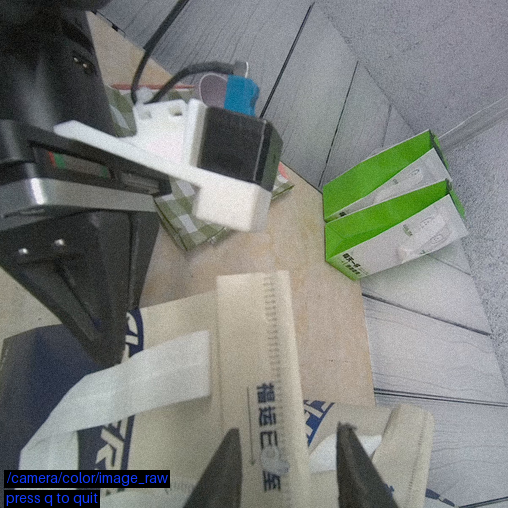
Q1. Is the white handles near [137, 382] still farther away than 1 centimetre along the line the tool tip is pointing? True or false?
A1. True

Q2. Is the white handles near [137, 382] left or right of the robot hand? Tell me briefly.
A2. Left, that's it.

